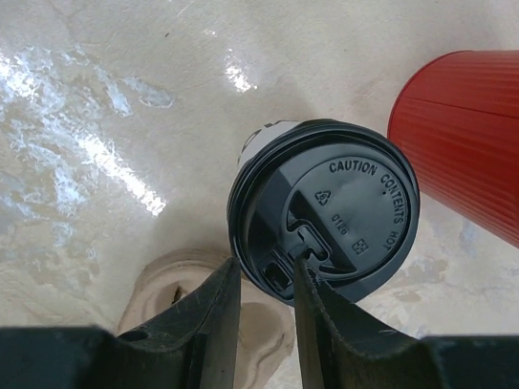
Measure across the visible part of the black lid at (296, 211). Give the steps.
True span ≈ 8.3 cm
Endpoints: (227, 216), (418, 205)
Apparent span = √((418 - 227)² + (216 - 205)²) = 191 px
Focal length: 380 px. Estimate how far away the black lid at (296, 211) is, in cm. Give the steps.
Depth = focal length · true span / apparent span = 380 · 8.3 / 191 = 16.5 cm
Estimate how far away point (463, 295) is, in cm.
34.9
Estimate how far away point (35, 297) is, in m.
0.28
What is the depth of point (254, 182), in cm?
15.4
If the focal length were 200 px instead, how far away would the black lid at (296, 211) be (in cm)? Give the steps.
Depth = focal length · true span / apparent span = 200 · 8.3 / 191 = 8.7 cm
